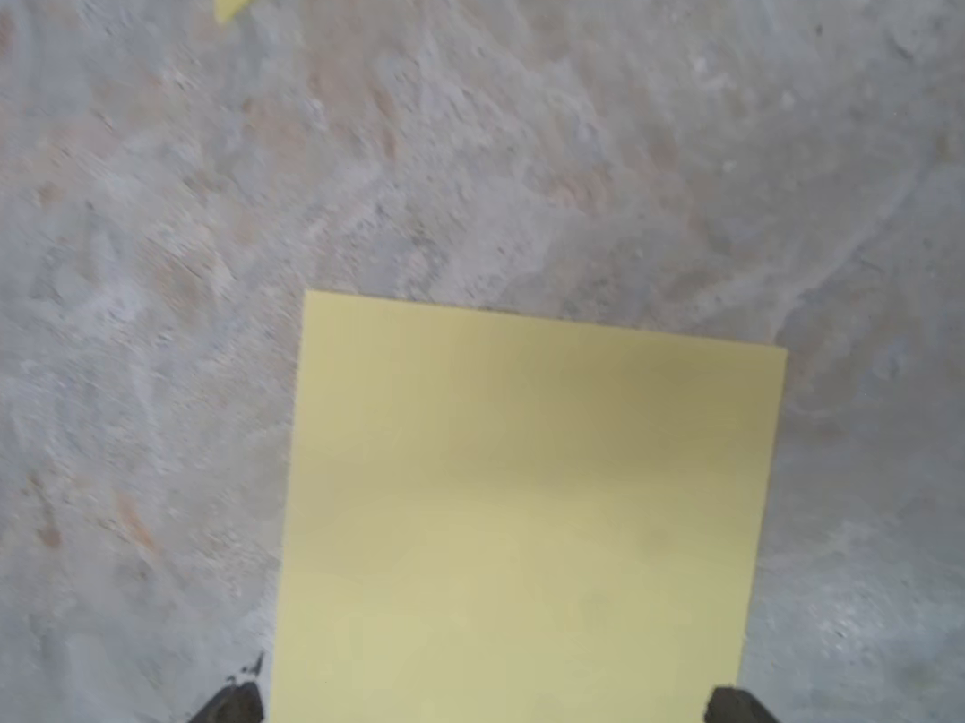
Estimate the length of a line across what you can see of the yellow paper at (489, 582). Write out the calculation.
Real size: about 14.7 cm
Edges: (284, 557), (747, 614)
Apparent size = sqrt((747 - 284)^2 + (614 - 557)^2) = 466 px
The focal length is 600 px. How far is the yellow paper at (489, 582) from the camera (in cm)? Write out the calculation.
Depth = focal length * real size / apparent size = 600 * 14.7 / 466 = 18.9 cm
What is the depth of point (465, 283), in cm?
18.8
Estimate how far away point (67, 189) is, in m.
0.231
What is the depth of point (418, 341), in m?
0.193
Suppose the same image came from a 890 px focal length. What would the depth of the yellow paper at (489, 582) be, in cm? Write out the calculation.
Depth = focal length * real size / apparent size = 890 * 14.7 / 466 = 28.1 cm
